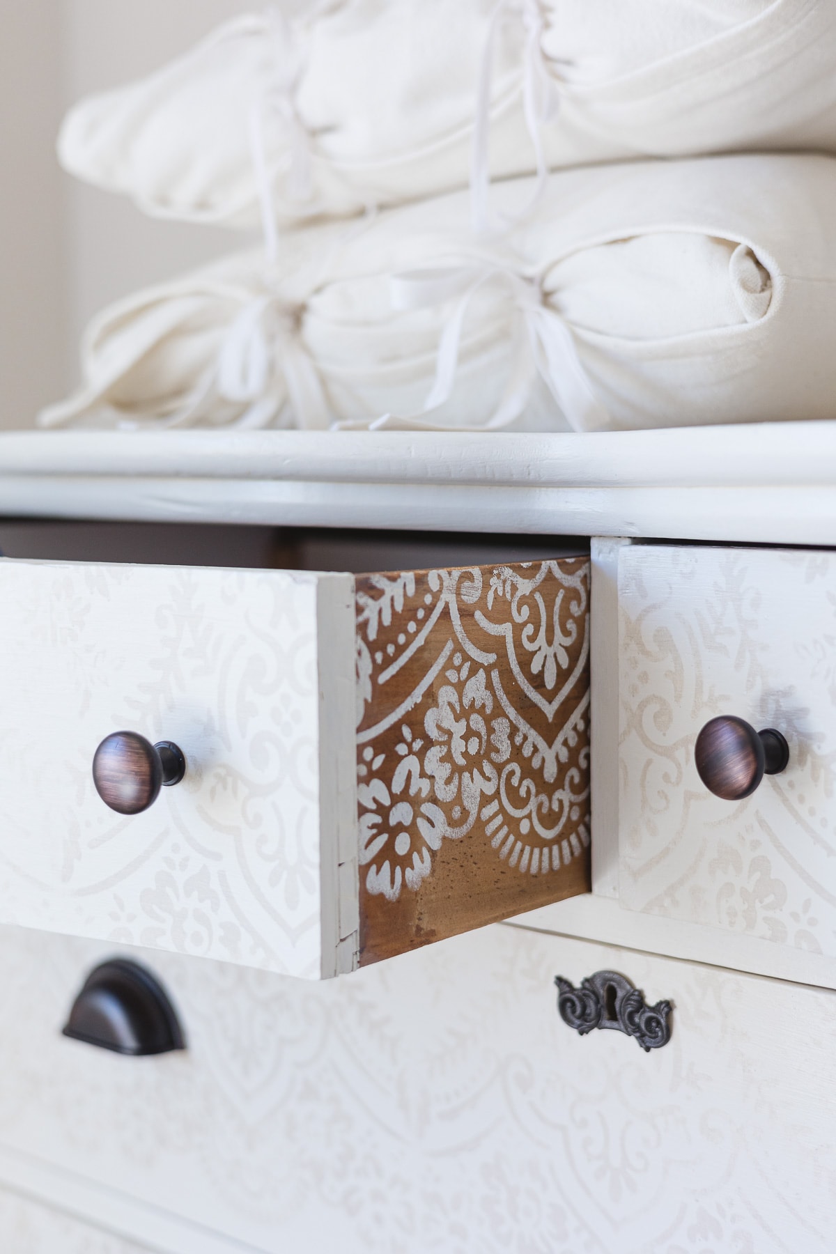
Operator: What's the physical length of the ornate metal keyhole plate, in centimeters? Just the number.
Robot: 4.8
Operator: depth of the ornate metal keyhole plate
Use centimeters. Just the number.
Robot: 74.5
